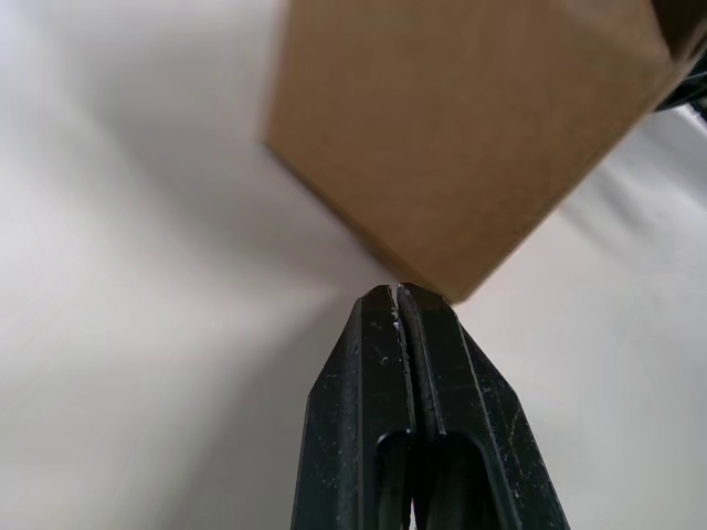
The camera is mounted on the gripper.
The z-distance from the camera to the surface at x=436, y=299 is 75 mm.
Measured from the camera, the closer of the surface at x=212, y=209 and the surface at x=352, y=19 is the surface at x=352, y=19.
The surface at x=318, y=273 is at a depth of 98 mm.
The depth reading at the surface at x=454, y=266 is 89 mm.
